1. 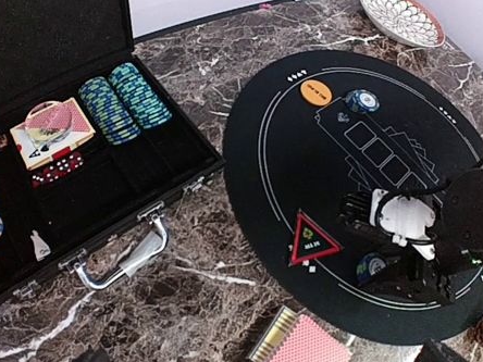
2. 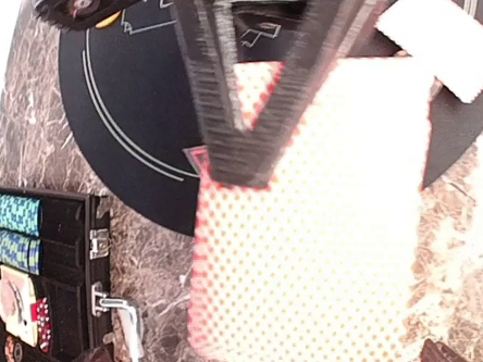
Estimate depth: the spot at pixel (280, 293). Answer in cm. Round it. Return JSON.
{"estimate_cm": 10}
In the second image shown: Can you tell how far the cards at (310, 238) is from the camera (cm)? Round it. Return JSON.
{"estimate_cm": 10}
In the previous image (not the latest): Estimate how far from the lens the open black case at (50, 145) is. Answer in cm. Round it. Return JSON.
{"estimate_cm": 39}
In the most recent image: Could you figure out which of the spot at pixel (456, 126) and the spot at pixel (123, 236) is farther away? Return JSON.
{"estimate": "spot at pixel (123, 236)"}
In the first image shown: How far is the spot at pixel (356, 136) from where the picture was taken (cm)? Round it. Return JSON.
{"estimate_cm": 51}
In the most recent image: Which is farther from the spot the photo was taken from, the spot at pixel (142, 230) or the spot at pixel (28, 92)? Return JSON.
{"estimate": "spot at pixel (28, 92)"}
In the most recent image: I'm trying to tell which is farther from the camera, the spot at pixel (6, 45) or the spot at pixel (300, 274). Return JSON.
{"estimate": "spot at pixel (6, 45)"}
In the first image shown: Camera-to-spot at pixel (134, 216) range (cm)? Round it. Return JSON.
{"estimate_cm": 36}
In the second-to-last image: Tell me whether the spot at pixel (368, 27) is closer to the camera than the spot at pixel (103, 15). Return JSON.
{"estimate": false}
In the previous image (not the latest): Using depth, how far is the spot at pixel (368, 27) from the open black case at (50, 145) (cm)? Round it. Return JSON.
{"estimate_cm": 62}
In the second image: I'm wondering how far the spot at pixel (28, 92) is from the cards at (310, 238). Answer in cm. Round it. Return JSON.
{"estimate_cm": 46}
